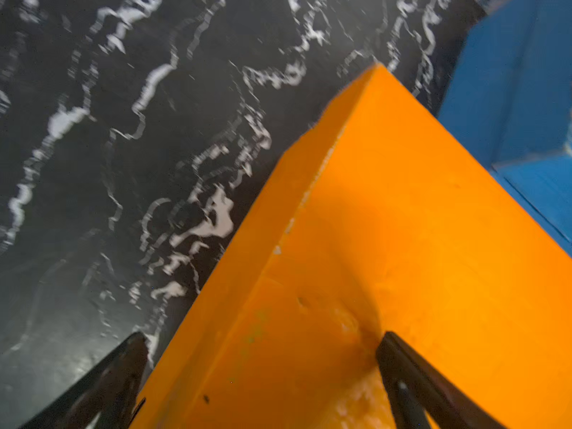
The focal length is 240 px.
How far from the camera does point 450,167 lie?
12.5 cm

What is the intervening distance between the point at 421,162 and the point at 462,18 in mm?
357

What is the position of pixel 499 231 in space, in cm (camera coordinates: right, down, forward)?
(10.8, 0.8, 13.3)

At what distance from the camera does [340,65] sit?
254 mm

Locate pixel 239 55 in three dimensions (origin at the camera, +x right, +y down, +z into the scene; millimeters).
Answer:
(-43, -135, 211)

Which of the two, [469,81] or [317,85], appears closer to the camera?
[317,85]

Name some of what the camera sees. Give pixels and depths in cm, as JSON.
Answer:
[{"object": "worktop", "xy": [77, 186], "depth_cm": 15.5}]

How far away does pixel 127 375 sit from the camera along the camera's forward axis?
78mm

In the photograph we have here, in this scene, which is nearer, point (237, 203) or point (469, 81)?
point (237, 203)

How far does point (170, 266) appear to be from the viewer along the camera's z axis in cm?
17.5

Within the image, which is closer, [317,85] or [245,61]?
[245,61]

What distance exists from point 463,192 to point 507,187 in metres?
0.120

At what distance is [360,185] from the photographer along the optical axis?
0.106 meters

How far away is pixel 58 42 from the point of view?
15.7 cm

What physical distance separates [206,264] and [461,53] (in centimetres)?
39.6

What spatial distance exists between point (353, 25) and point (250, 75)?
0.139 meters

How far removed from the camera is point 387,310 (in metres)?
0.107

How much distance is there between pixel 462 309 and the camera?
0.405 ft
